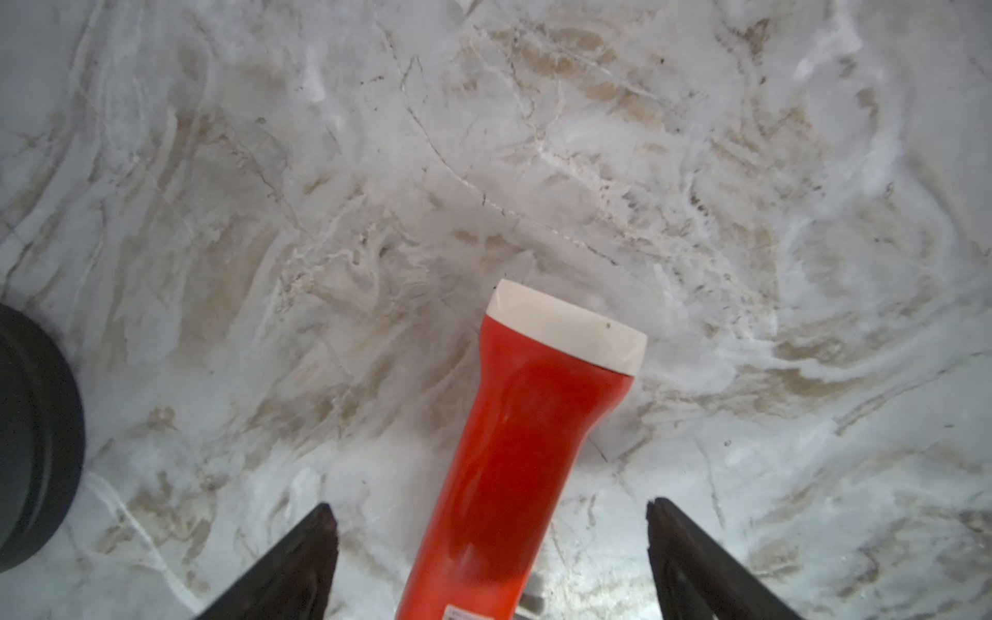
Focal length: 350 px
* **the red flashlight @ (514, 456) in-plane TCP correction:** 0.3 inches to the right, then 0.5 inches up.
